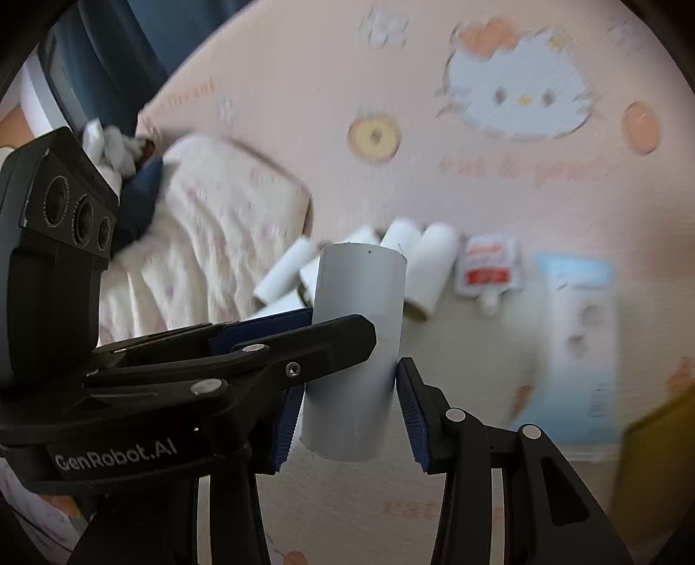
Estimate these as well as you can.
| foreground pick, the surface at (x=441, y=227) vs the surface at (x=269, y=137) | The surface at (x=441, y=227). |
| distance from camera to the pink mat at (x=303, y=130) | 33.8 cm. |
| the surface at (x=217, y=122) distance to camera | 38.9 cm. |
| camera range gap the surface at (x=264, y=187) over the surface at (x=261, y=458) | 33.4 cm. |
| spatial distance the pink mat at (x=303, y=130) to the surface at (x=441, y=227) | 24.0 cm. |
